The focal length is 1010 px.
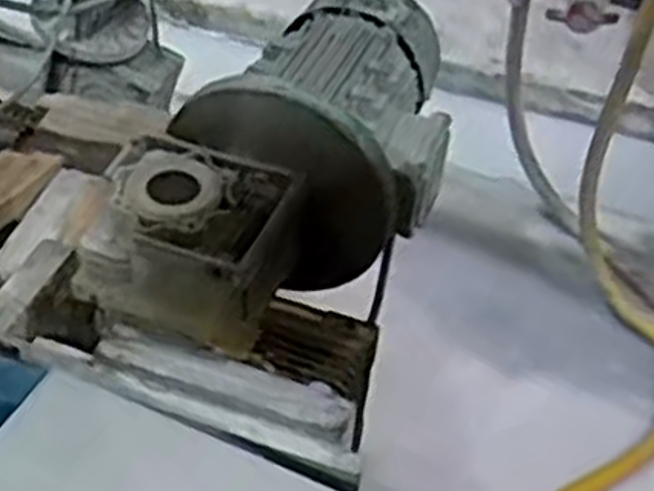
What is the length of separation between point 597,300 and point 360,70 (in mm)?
1091

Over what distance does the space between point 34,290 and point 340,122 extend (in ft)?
0.96

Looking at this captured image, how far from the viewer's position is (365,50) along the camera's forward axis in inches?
34.14

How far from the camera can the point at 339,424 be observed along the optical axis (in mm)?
722

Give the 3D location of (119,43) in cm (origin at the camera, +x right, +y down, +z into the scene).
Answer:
(-34.0, -32.9, 164.0)

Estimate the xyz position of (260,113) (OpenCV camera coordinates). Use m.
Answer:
(-0.050, -0.098, 0.757)

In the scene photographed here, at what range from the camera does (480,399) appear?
171.9 centimetres

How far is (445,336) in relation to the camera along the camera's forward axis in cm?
174.9

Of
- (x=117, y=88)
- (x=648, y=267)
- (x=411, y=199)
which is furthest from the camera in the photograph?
(x=648, y=267)

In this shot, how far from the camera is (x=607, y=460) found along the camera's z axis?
166.9 cm

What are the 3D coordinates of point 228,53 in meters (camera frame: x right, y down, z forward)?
(-0.232, -0.449, 2.369)

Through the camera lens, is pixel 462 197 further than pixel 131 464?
Yes

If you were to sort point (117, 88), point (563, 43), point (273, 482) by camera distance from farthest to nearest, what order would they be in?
1. point (563, 43)
2. point (117, 88)
3. point (273, 482)

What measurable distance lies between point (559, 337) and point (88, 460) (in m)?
1.26

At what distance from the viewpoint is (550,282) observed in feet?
6.00

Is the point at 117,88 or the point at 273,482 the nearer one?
the point at 273,482

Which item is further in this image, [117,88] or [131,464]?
[117,88]

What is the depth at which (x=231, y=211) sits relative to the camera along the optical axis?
736mm

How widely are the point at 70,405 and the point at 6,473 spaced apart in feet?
0.20

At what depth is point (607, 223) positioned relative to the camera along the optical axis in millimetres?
2008

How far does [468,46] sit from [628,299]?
0.73m

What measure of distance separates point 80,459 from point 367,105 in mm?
369

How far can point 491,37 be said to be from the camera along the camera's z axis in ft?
7.51
